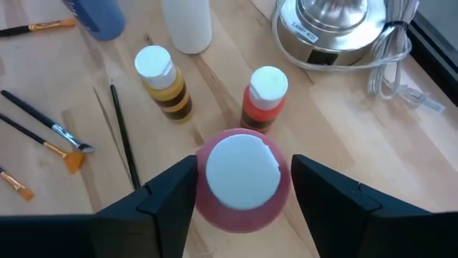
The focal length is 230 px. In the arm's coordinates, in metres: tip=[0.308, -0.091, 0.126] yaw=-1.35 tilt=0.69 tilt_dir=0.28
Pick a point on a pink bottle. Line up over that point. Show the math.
Pink bottle: at (242, 179)
Where the gripper would land: (250, 166)
Offset right in the image ≈ -0.005 m
Offset up in the image ≈ -0.007 m
Image right, in the arm's axes = (cos(yaw), sin(yaw)) = (cos(-1.35), sin(-1.35)) = (0.219, -0.976)
Image up, in the arm's axes = (-sin(yaw), cos(yaw)) = (0.976, 0.219)
Move = offset right × image right + offset up × image up = -0.005 × (0.219, -0.976) + (-0.007) × (0.976, 0.219) = (-0.008, 0.003) m
Goal = tip + move = (0.308, -0.091) + (-0.008, 0.003) = (0.300, -0.088) m
Length of the move = √((-0.008)² + 0.003²) = 0.009 m
Lined up already (within 0.02 m)? 0.009 < 0.02, so yes
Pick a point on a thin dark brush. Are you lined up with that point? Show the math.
Thin dark brush: at (123, 132)
Where the gripper would land: (250, 166)
Offset right in the image ≈ -0.132 m
Offset up in the image ≈ 0.058 m
Image right, in the arm's axes = (cos(yaw), sin(yaw)) = (cos(-1.35), sin(-1.35)) = (0.219, -0.976)
Image up, in the arm's axes = (-sin(yaw), cos(yaw)) = (0.976, 0.219)
Move = offset right × image right + offset up × image up = -0.132 × (0.219, -0.976) + 0.058 × (0.976, 0.219) = (0.028, 0.142) m
Goal = tip + move = (0.308, -0.091) + (0.028, 0.142) = (0.336, 0.051) m
Length of the move = √(0.028² + 0.142²) = 0.145 m
Lined up (within 0.02 m)? 0.145 ≥ 0.02, so no
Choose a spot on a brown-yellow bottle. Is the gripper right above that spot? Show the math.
Brown-yellow bottle: at (163, 80)
Where the gripper would land: (250, 166)
Offset right in the image ≈ -0.062 m
Offset up in the image ≈ 0.072 m
Image right, in the arm's axes = (cos(yaw), sin(yaw)) = (cos(-1.35), sin(-1.35)) = (0.219, -0.976)
Image up, in the arm's axes = (-sin(yaw), cos(yaw)) = (0.976, 0.219)
Move = offset right × image right + offset up × image up = -0.062 × (0.219, -0.976) + 0.072 × (0.976, 0.219) = (0.057, 0.076) m
Goal = tip + move = (0.308, -0.091) + (0.057, 0.076) = (0.365, -0.015) m
Length of the move = √(0.057² + 0.076²) = 0.095 m
Lined up (within 0.02 m)? 0.095 ≥ 0.02, so no
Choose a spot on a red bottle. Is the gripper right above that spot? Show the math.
Red bottle: at (265, 97)
Where the gripper would land: (250, 166)
Offset right in the image ≈ 0.013 m
Offset up in the image ≈ 0.053 m
Image right, in the arm's axes = (cos(yaw), sin(yaw)) = (cos(-1.35), sin(-1.35)) = (0.219, -0.976)
Image up, in the arm's axes = (-sin(yaw), cos(yaw)) = (0.976, 0.219)
Move = offset right × image right + offset up × image up = 0.013 × (0.219, -0.976) + 0.053 × (0.976, 0.219) = (0.055, -0.001) m
Goal = tip + move = (0.308, -0.091) + (0.055, -0.001) = (0.363, -0.092) m
Length of the move = √(0.055² + (-0.001)²) = 0.055 m
Lined up (within 0.02 m)? 0.055 ≥ 0.02, so no
